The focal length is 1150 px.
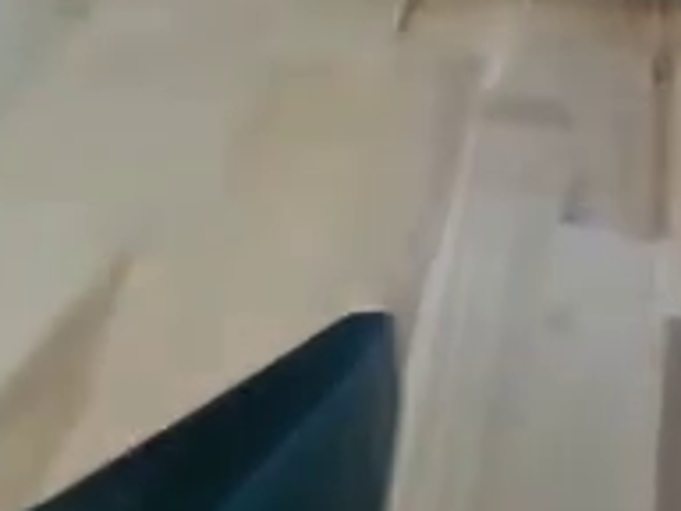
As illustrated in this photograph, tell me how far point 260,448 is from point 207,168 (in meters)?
0.39

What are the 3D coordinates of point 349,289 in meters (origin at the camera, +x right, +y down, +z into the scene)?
(0.005, 0.012, 0.424)

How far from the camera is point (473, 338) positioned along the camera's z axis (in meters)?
0.41

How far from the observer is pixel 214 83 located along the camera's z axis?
50.3 centimetres

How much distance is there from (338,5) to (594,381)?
237mm

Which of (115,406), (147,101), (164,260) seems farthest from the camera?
(147,101)

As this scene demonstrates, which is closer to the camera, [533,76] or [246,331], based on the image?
[246,331]

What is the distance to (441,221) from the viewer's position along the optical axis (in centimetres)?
44.8

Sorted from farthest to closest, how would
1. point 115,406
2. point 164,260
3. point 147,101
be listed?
point 147,101, point 164,260, point 115,406

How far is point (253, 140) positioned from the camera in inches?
18.82

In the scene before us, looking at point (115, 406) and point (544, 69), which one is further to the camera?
point (544, 69)

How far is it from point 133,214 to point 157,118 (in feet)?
0.18

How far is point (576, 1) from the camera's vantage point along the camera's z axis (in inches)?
22.03

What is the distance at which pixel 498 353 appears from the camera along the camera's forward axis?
0.41m

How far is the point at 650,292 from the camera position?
425 millimetres

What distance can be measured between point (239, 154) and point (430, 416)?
0.474 feet

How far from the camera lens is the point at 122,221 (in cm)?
44.5

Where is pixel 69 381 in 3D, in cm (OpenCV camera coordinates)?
(-8.3, 3.9, 39.5)

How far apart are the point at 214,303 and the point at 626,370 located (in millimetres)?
145

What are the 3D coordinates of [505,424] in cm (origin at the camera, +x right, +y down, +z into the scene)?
(5.5, 5.5, 38.4)

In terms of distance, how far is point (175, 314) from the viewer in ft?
1.36

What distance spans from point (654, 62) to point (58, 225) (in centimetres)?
27.1
